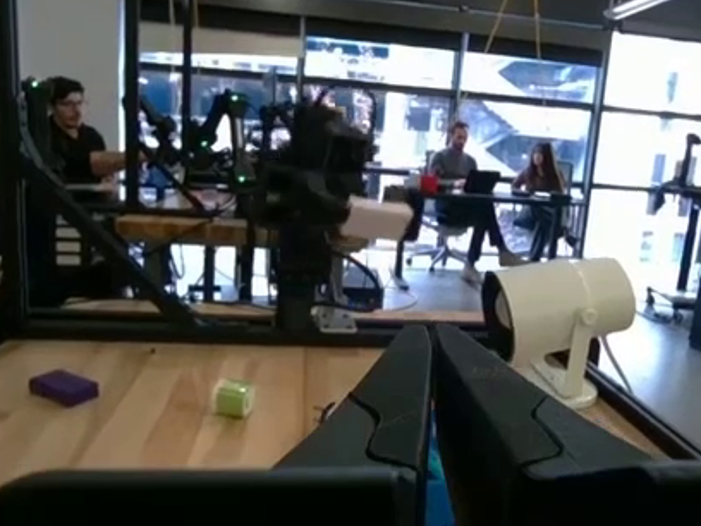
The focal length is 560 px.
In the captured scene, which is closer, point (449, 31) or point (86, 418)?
point (86, 418)

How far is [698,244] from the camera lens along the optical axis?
353.0cm

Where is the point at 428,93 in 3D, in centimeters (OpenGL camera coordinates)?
(61.7, 132.4, -433.8)

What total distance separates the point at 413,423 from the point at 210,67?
455.1cm

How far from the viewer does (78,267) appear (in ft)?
5.83

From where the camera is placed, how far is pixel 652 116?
4.31 m

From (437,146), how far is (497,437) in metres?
4.51

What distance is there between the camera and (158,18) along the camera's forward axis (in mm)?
3717

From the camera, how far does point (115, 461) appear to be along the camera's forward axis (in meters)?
0.48

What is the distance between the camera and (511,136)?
4.38m

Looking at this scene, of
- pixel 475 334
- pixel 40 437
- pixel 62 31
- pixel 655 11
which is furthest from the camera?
pixel 655 11

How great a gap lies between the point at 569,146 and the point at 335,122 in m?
4.25

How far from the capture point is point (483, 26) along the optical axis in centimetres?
421.7

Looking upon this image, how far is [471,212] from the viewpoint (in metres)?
4.15

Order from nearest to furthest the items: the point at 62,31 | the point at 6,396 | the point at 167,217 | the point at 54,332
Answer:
the point at 6,396
the point at 54,332
the point at 167,217
the point at 62,31

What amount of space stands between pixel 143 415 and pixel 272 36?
4.08 metres

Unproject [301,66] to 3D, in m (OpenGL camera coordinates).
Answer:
(-0.362, 1.485, -4.244)

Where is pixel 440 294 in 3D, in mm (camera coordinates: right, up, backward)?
(582, -202, -3561)

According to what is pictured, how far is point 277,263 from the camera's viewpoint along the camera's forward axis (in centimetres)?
74.6

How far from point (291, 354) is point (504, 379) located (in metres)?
0.68

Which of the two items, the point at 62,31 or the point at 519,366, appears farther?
the point at 62,31

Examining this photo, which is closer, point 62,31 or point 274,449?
point 274,449

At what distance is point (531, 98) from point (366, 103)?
1305 mm
